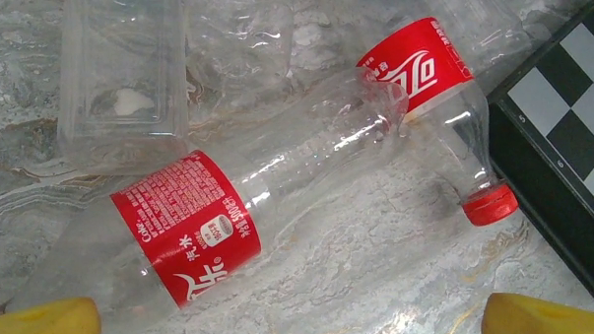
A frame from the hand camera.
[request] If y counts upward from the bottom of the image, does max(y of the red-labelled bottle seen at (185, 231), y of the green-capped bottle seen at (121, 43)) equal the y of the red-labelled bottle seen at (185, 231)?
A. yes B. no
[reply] B. no
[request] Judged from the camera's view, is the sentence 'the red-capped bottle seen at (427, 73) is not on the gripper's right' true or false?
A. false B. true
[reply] A. false
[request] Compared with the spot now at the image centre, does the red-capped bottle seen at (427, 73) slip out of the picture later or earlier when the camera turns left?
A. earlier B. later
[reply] A. earlier
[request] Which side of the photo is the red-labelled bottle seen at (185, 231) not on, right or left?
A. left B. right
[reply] B. right
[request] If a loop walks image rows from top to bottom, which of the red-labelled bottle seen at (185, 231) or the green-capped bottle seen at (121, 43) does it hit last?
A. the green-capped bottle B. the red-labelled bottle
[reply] B. the red-labelled bottle
